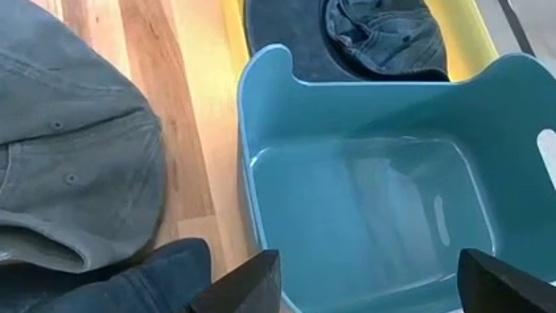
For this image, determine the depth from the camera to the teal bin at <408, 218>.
About 397 mm.

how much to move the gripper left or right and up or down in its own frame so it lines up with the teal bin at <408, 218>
Right 56 mm; down 106 mm.

